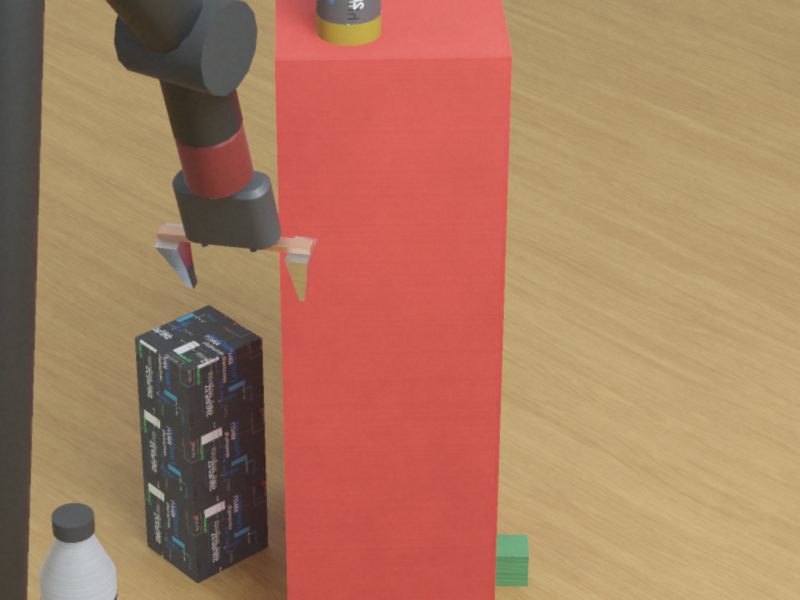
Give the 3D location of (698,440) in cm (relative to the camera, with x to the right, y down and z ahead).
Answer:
(25.7, 12.1, 210.0)

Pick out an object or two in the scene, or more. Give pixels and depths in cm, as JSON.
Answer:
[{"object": "box", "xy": [203, 441], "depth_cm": 186.4}, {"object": "bottle", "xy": [76, 559], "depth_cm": 172.0}]

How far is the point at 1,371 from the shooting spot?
1.384 metres

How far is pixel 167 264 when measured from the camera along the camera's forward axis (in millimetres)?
2350

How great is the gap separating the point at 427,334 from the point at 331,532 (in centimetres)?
18.3

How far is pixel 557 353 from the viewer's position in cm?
221.7

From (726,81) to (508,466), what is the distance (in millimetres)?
785

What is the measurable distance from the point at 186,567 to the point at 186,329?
197 millimetres

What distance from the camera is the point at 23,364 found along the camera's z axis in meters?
1.391

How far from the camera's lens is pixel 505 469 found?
206.1 cm

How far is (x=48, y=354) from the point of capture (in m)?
2.212

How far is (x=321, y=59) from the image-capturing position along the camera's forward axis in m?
1.588

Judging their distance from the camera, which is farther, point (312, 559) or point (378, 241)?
point (312, 559)

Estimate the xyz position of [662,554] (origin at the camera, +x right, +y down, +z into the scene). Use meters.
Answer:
(0.211, 0.205, 1.962)

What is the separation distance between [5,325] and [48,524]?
645 millimetres

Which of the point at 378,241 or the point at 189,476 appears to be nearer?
the point at 378,241

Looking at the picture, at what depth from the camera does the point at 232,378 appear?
1.858m

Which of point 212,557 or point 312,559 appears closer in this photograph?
point 312,559
